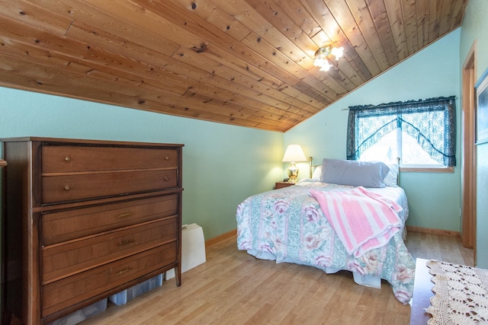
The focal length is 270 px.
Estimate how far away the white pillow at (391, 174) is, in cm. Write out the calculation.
Endpoints: (392, 163), (390, 186)
Actual span: about 30.8 cm
Span in pixels = sqrt((392 - 390)^2 + (186 - 163)^2) = 23 px
Depth = focal length * actual span / span in pixels = 270 * 30.8 / 23 = 361.6 cm
